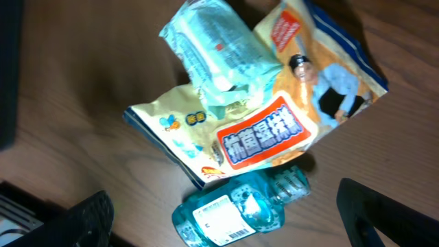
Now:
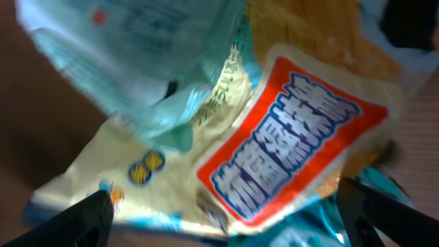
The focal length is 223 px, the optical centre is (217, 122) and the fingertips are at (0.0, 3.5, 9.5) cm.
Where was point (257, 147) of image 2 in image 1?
[252, 132]
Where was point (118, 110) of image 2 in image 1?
[201, 86]
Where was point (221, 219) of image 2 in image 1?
[220, 158]
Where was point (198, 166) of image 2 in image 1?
[219, 129]
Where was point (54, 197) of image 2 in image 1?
[142, 112]
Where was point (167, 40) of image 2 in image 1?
[243, 70]
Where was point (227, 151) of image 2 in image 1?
[236, 128]
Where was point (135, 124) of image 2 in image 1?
[205, 96]
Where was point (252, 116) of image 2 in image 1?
[255, 117]
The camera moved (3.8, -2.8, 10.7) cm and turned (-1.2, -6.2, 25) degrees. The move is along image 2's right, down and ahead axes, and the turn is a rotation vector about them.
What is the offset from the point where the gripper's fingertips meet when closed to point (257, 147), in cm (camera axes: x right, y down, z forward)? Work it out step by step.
Match in image 1: (252, 132)
Lens distortion: small
Corrected for the turn = (252, 132) rotated by (1.2, 6.2, -25) degrees = (276, 106)
Shift in y = 106 - 147 = -41 px
Pixels from centre = 106 - 122 = -16 px
Depth = (focal length * move down - pixels from centre * move ahead) / shift = (223 * (-2.8) - (-16) * 10.7) / (-41) = (-624.4 - (-171.2)) / (-41) = -453.2 / (-41) = 11.1 cm
Right of the camera = (x - centre x) * depth / focal length = (257 - 217) * 11.1 / 223 = 2.0 cm
Down from the camera = (y - centre y) * depth / focal length = (147 - 122) * 11.1 / 223 = 1.2 cm
Offset = (right, down, depth) - fingertips = (2.0, 1.2, 11.1) - (0.0, 3.5, 9.5) = (2.0, -2.3, 1.6) cm
Is that point where the fingertips would close? no
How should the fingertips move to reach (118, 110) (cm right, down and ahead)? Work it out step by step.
Match in image 1: (201, 86)
Lens distortion: small
Corrected for the turn = (201, 86) rotated by (1.2, 6.2, -25) degrees = (210, 86)
Shift in x = 210 - 118 = 92 px
Pixels from centre = 210 - 217 = -7 px
Depth = (focal length * move right - pixels from centre * move ahead) / shift = (223 * 3.8 - (-7) * 10.7) / 92 = (847.4 - (-74.9)) / 92 = 922.3 / 92 = 10.0 cm
Right of the camera = (x - centre x) * depth / focal length = (118 - 217) * 10.0 / 223 = -4.4 cm
Down from the camera = (y - centre y) * depth / focal length = (110 - 122) * 10.0 / 223 = -0.5 cm
Offset = (right, down, depth) - fingertips = (-4.4, -0.5, 10.0) - (0.0, 3.5, 9.5) = (-4.4, -4.0, 0.5) cm
Is that point where the fingertips would close? no
